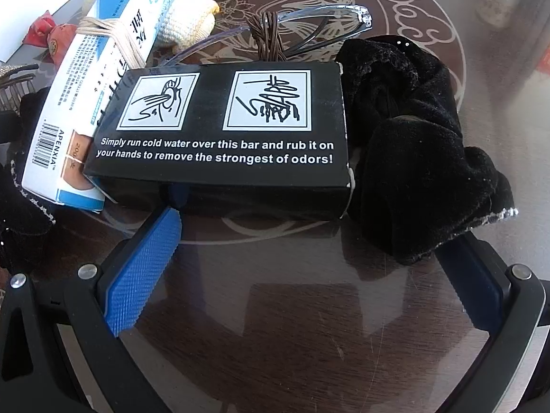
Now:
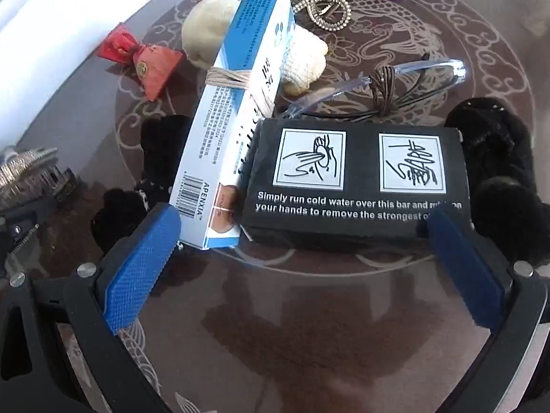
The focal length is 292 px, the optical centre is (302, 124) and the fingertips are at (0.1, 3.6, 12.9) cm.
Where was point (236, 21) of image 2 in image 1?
out of view
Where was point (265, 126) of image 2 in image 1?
[129, 76]
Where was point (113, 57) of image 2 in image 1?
[36, 42]
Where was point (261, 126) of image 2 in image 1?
[125, 77]
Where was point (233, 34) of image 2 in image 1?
out of view
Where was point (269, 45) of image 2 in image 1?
out of view
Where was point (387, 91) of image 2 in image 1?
[268, 37]
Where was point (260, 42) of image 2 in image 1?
out of view
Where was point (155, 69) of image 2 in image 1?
[63, 46]
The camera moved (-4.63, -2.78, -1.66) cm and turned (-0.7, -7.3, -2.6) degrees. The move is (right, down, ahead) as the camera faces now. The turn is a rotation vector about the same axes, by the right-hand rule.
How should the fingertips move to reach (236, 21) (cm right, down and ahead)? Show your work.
Match in image 1: out of view, so can't triangulate
Depth ≈ 14.4 cm
Right of the camera ≈ -3.5 cm
Down from the camera ≈ -5.4 cm
From the fingertips = (right, down, depth) - fingertips = (-3.5, -5.4, 14.4) - (0.1, 3.6, 12.9) = (-3.6, -9.0, 1.5) cm
Between the fingers? no
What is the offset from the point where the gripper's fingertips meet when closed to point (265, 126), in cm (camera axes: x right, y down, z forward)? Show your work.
Match in image 1: (129, 76)
Lens distortion: too large to triangulate
Depth ≈ 14.0 cm
Right of the camera = (x - centre x) * depth / focal length = (265 - 302) * 14.0 / 292 = -1.8 cm
Down from the camera = (y - centre y) * depth / focal length = (126 - 124) * 14.0 / 292 = 0.1 cm
From the fingertips = (right, down, depth) - fingertips = (-1.8, 0.1, 14.0) - (0.1, 3.6, 12.9) = (-1.9, -3.5, 1.1) cm
Between the fingers? no
